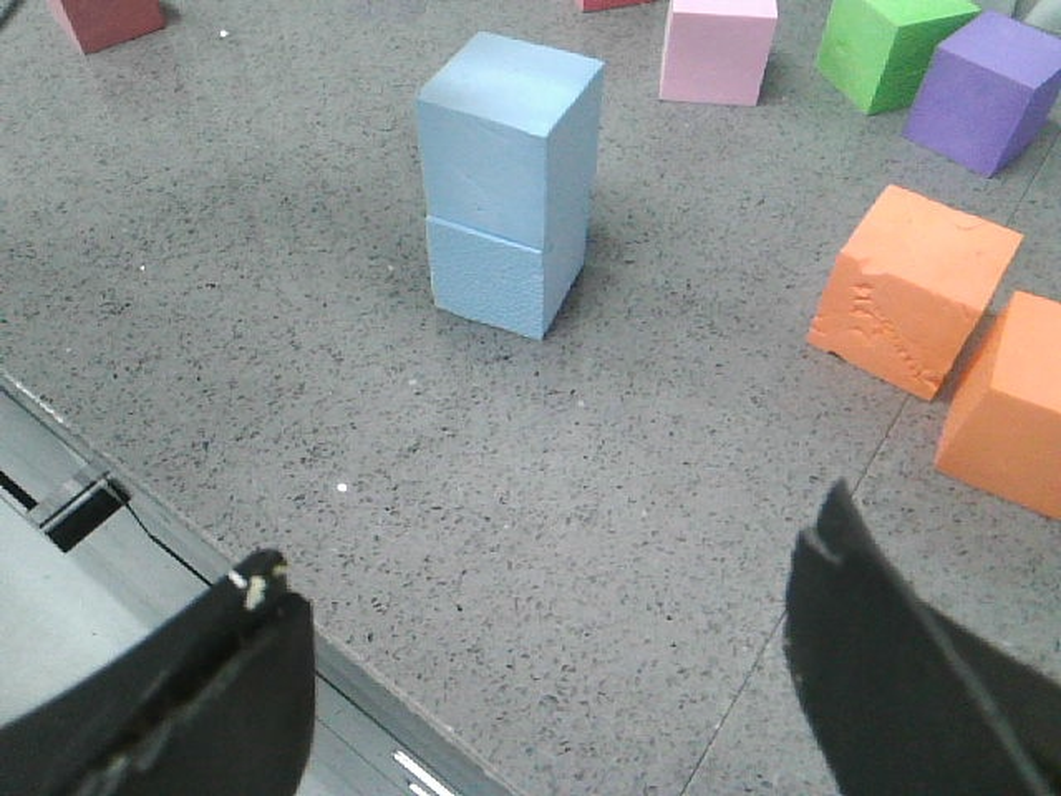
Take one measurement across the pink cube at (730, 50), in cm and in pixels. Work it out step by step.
Actual size ≈ 6.3 cm
Edge pixels: (664, 46), (768, 53)
Apparent size = √((768 − 664)² + (53 − 46)²) = 104 px
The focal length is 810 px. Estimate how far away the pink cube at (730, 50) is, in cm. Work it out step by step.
Distance from the camera = focal length × actual size / apparent size = 810 × 6.3 / 104 = 49.1 cm
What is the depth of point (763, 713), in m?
0.29
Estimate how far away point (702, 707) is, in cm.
29.5
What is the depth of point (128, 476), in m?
0.36
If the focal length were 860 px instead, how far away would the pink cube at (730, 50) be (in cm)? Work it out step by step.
Distance from the camera = focal length × actual size / apparent size = 860 × 6.3 / 104 = 52.1 cm
